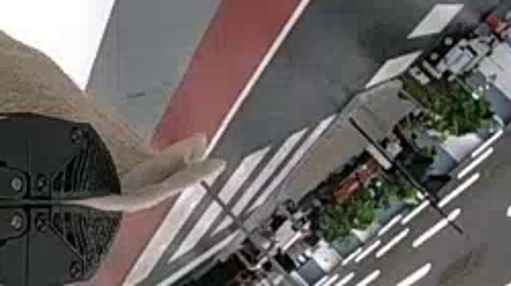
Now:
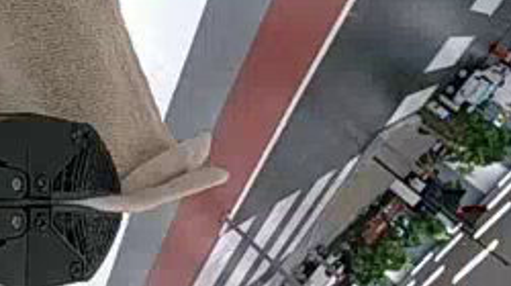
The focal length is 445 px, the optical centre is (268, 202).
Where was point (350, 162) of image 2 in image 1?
[325, 121]
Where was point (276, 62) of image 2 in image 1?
[249, 19]
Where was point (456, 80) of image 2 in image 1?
[442, 48]
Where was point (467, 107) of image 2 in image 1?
[448, 76]
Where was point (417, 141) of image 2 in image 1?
[396, 106]
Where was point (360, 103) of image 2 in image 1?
[338, 64]
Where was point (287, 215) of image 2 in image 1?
[255, 170]
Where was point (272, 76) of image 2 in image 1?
[244, 32]
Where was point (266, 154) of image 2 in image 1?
[236, 108]
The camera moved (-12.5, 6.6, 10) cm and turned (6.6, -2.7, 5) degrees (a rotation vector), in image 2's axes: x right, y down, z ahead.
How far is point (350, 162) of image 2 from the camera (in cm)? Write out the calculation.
Match in image 1: (325, 121)
Lens distortion: small
With the camera's turn undone = (325, 121) rotated by (-6.6, 2.7, -5) degrees = (340, 167)
Disparity in x = 340 − 350 = -10 px
Pixels from centre = 340 − 268 = 72 px
Depth = (focal length × move right − pixels from centre × move ahead) / disparity = (445 × (-12.5) − 72 × 10) / (-10) = (-5562.5 − 720) / (-10) = -6282.5 / (-10) = 628.2 cm
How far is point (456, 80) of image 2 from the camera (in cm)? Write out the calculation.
Match in image 1: (442, 48)
Lens distortion: small
With the camera's turn undone = (442, 48) rotated by (-6.6, 2.7, -5) degrees = (448, 86)
Disparity in x = 448 − 456 = -8 px, too small to triangulate
Depth ≈ 877.2 cm
